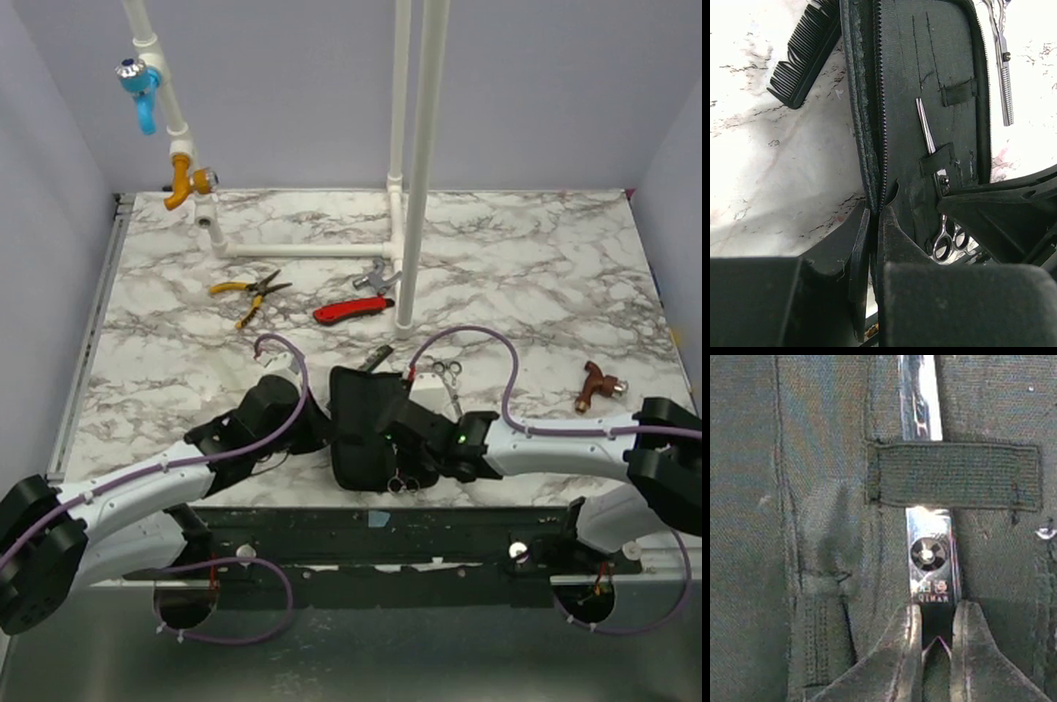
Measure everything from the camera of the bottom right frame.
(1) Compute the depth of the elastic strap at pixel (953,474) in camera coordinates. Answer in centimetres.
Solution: The elastic strap at pixel (953,474) sits about 13.6 centimetres away.
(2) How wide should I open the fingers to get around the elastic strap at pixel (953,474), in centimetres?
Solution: I'd estimate 1.6 centimetres.
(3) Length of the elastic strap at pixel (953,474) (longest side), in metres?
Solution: 0.041 metres end to end.
